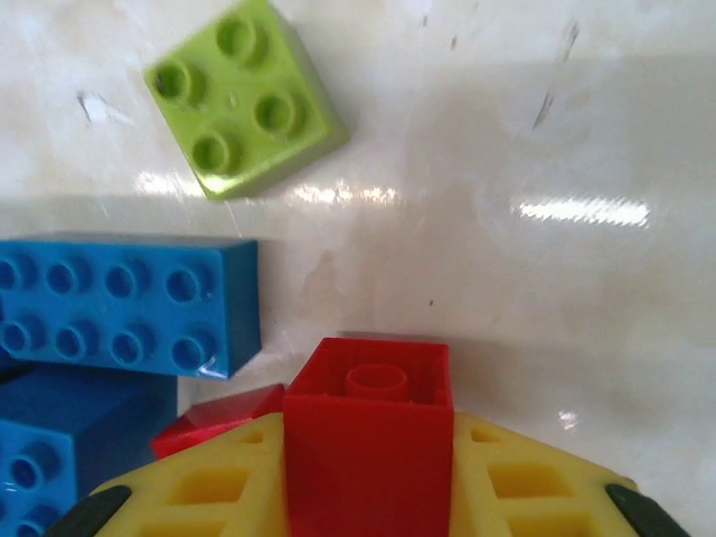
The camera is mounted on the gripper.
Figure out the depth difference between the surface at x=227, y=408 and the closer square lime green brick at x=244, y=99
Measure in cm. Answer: 3 cm
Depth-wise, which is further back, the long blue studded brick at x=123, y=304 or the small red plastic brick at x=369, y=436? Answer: The long blue studded brick
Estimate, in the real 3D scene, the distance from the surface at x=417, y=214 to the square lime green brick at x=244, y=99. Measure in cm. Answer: 5 cm
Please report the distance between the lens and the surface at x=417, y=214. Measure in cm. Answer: 11 cm
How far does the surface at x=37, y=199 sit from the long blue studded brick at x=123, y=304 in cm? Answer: 5 cm
